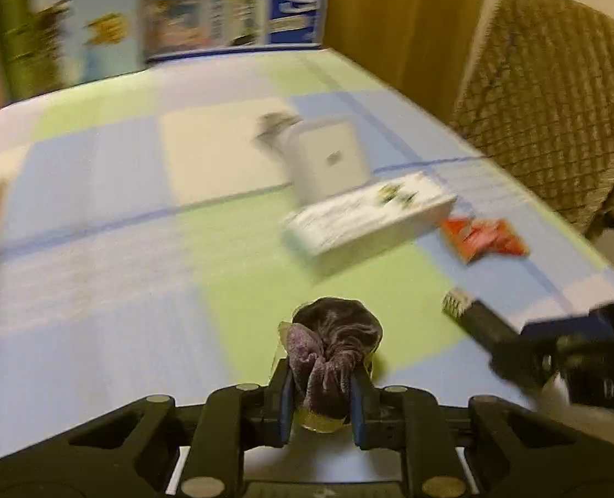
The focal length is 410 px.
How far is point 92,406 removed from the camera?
0.174m

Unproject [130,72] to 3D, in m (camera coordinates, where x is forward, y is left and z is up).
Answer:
(0.500, 0.247, 0.248)

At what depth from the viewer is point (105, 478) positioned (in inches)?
2.21

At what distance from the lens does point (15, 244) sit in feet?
0.824

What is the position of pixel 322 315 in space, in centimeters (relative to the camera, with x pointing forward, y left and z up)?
(15.9, -0.6, -2.6)

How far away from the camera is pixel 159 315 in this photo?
0.727ft

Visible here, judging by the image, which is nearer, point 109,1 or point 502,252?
point 502,252

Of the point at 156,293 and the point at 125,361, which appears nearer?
the point at 125,361

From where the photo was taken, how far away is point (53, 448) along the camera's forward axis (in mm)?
61

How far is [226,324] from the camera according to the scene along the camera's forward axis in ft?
0.725

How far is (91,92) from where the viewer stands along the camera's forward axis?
1.491ft

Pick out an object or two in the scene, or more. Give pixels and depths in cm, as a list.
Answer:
- dark purple velvet scrunchie [334,351]: 14.6 cm

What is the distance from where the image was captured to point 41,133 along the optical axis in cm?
37.1

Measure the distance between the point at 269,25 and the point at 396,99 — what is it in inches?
9.55

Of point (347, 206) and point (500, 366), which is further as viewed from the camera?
point (347, 206)

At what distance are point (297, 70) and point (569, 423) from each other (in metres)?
0.520

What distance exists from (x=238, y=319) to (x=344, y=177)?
0.132 metres

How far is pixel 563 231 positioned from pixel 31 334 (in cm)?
41.6
